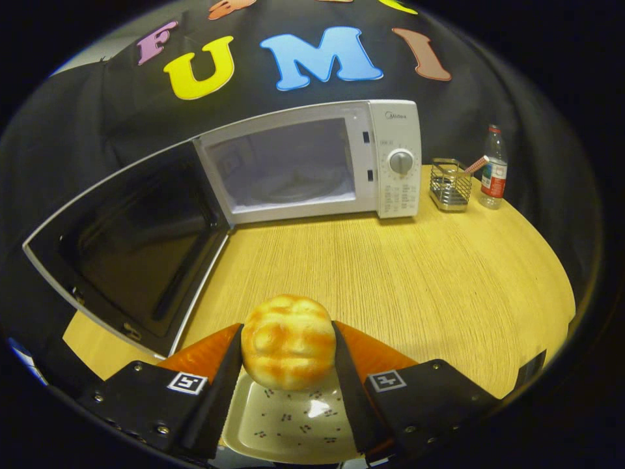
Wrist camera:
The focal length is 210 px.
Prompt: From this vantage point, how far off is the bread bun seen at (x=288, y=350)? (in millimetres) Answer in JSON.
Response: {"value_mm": 100}

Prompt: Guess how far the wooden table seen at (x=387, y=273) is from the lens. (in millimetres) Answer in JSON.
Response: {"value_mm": 286}

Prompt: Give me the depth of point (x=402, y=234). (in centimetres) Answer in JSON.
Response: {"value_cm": 35.2}

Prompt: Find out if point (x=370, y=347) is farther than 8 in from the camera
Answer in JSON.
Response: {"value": false}

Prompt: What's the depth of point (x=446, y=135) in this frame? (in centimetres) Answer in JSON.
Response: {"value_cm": 52.0}

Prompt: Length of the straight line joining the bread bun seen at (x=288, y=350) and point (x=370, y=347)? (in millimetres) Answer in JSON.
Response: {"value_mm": 45}

